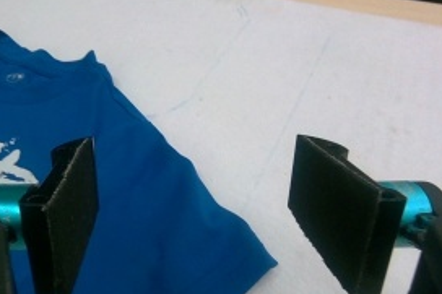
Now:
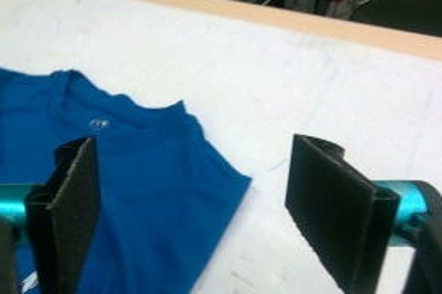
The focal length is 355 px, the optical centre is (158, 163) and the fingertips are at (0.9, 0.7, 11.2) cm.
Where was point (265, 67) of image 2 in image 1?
[182, 20]
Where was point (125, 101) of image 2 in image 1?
[44, 56]
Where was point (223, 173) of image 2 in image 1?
[128, 114]
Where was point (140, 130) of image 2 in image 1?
[53, 80]
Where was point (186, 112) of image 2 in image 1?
[95, 61]
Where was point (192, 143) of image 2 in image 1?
[101, 89]
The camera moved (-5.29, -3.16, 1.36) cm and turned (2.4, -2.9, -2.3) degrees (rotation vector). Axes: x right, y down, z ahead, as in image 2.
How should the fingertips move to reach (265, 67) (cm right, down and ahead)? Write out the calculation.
Same point in image 1: (182, 20)
Lens distortion: small
Without the rotation = (182, 20) rotated by (-2.4, 2.9, 2.3) degrees = (205, 38)
Shift in x = 205 - 265 = -60 px
Pixels from centre = 205 - 158 = 47 px
Depth = (focal length * move right - pixels from centre * move ahead) / shift = (355 * (-5.29) - 47 * 1.36) / (-60) = (-1877.95 - 63.92) / (-60) = -1941.87 / (-60) = 32.4 cm
Right of the camera = (x - centre x) * depth / focal length = (265 - 158) * 32.4 / 355 = 9.8 cm
Down from the camera = (y - centre y) * depth / focal length = (67 - 163) * 32.4 / 355 = -8.8 cm
From the fingertips = (right, down, depth) - fingertips = (9.8, -8.8, 32.4) - (0.9, 0.7, 11.2) = (8.9, -9.5, 21.2) cm
Would the fingertips close on that exact spot? no
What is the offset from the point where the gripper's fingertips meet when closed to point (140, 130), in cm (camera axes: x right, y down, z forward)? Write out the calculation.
Same point in image 1: (53, 80)
Lens distortion: small
Without the rotation = (53, 80) rotated by (-2.4, 2.9, 2.3) degrees = (76, 93)
Shift in x = 76 - 140 = -64 px
Pixels from centre = 76 - 158 = -82 px
Depth = (focal length * move right - pixels from centre * move ahead) / shift = (355 * (-5.29) - (-82) * 1.36) / (-64) = (-1877.95 - (-111.52)) / (-64) = -1766.43 / (-64) = 27.6 cm
Right of the camera = (x - centre x) * depth / focal length = (140 - 158) * 27.6 / 355 = -1.4 cm
Down from the camera = (y - centre y) * depth / focal length = (130 - 163) * 27.6 / 355 = -2.6 cm
From the fingertips = (right, down, depth) - fingertips = (-1.4, -2.6, 27.6) - (0.9, 0.7, 11.2) = (-2.3, -3.3, 16.4) cm
Would the fingertips close on that exact spot? no
